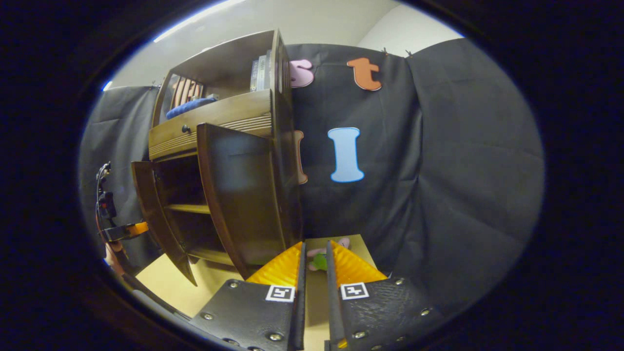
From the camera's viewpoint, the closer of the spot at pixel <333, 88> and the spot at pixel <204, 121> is the spot at pixel <204, 121>.
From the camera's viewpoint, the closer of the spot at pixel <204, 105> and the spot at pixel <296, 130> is the spot at pixel <204, 105>.
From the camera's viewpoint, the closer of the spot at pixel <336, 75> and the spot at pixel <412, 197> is the spot at pixel <336, 75>.
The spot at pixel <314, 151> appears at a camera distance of 0.73 m.
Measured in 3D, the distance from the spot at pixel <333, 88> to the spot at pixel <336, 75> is 0.10 m.
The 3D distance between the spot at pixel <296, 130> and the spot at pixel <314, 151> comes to 0.14 m.
